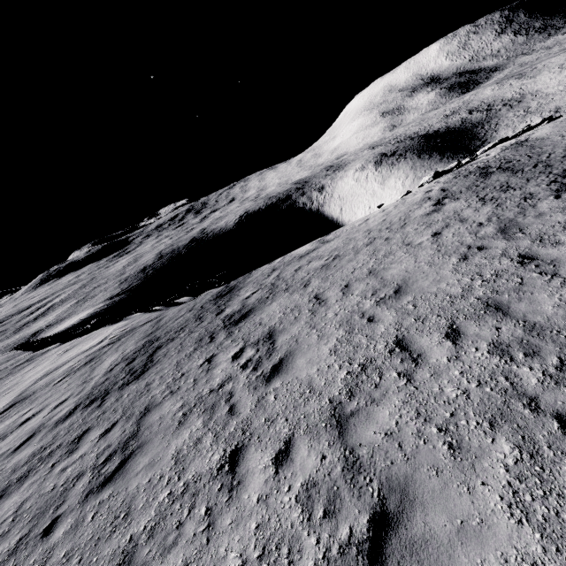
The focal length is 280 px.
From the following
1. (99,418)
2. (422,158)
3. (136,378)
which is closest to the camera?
(99,418)

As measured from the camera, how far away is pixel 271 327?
9.35 meters

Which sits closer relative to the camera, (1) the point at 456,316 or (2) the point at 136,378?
(1) the point at 456,316

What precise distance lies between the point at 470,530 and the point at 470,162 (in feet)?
75.4

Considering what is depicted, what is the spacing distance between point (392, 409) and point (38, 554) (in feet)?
23.1

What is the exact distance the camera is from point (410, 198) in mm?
17141

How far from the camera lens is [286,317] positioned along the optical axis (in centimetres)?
955

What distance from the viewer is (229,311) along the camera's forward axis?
12.2 m

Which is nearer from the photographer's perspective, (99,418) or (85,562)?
(85,562)

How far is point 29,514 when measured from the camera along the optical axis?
6.29m

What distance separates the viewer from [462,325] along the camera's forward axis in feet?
19.5

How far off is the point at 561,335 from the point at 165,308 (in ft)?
66.0

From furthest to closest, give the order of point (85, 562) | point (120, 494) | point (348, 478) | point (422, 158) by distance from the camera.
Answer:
point (422, 158) > point (120, 494) > point (85, 562) > point (348, 478)

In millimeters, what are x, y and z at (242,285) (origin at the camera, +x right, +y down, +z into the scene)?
(-2134, 117, 15008)

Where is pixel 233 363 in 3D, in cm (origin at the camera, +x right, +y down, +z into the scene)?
(-148, 237, 838)

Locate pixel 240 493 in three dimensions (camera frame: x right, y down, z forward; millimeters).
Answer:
(-712, 3488, 4699)

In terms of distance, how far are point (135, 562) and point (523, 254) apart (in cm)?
1024

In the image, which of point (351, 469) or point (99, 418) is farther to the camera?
point (99, 418)

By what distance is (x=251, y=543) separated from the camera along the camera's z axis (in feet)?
13.0

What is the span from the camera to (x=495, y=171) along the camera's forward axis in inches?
559

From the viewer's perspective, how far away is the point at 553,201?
29.6 feet

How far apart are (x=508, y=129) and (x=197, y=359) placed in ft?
300

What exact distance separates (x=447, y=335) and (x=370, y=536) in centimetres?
390
